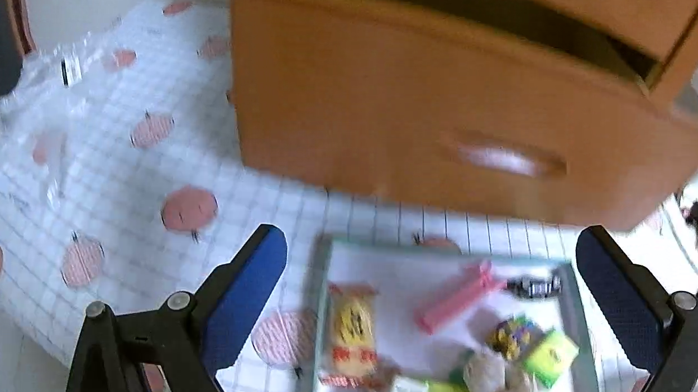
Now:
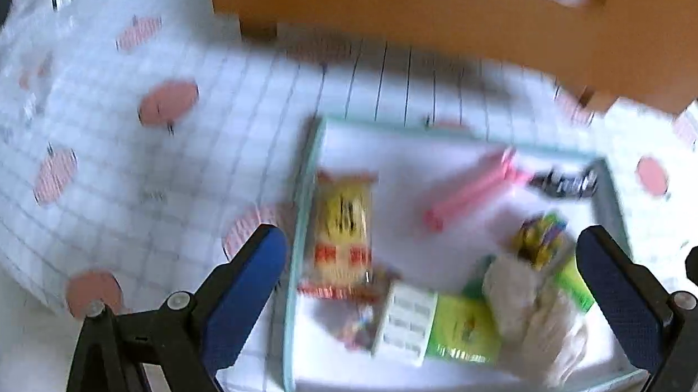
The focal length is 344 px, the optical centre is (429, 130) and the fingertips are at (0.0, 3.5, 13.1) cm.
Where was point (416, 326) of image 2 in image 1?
out of view
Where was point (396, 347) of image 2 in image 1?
out of view
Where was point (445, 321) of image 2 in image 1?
out of view
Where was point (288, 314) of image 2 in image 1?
out of view
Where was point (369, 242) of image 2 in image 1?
[374, 343]
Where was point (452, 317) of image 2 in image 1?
out of view
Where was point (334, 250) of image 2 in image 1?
[348, 351]
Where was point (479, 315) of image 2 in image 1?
out of view
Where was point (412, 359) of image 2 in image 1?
out of view
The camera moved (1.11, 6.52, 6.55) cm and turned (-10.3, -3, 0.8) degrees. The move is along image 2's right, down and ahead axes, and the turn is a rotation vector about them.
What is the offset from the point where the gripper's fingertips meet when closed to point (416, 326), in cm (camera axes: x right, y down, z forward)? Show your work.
In image 1: out of view, so can't triangulate
Depth: about 19.2 cm
Right of the camera: about -0.8 cm
Down from the camera: about 12.4 cm
Offset = (right, down, depth) - fingertips = (-0.8, 12.4, 19.2) - (0.0, 3.5, 13.1) = (-0.8, 8.9, 6.1) cm
Is that point where the fingertips would close? no
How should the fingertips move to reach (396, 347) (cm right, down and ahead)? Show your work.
In image 1: out of view, so can't triangulate
Depth: about 18.1 cm
Right of the camera: about -2.0 cm
Down from the camera: about 13.4 cm
Offset = (right, down, depth) - fingertips = (-2.0, 13.4, 18.1) - (0.0, 3.5, 13.1) = (-2.0, 9.9, 5.0) cm
Is that point where the fingertips would close? no
